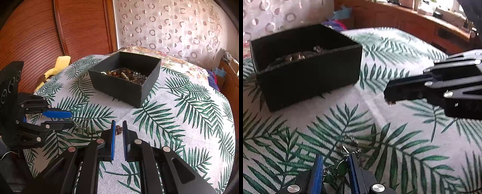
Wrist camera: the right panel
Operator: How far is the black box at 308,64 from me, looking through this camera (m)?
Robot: ~0.155 m
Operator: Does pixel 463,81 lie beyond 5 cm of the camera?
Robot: yes
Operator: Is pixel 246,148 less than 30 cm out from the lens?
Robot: yes
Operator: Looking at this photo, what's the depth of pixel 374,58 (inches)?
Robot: ~11.3 in
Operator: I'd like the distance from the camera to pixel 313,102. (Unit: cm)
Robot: ~18.2 cm
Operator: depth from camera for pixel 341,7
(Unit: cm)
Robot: ~187.6 cm
